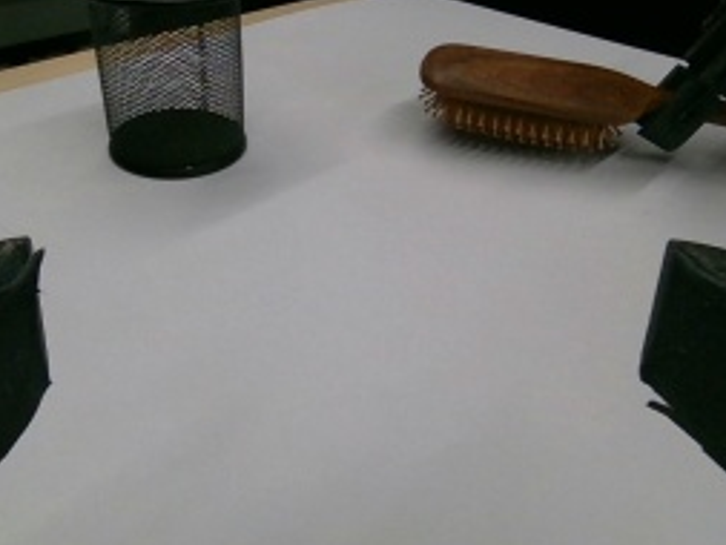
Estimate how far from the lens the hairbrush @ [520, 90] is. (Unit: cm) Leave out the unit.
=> 36.9
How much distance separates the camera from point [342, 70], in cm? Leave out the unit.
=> 49.5
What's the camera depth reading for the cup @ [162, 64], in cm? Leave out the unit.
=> 30.4
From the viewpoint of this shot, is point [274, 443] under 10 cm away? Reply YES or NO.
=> NO
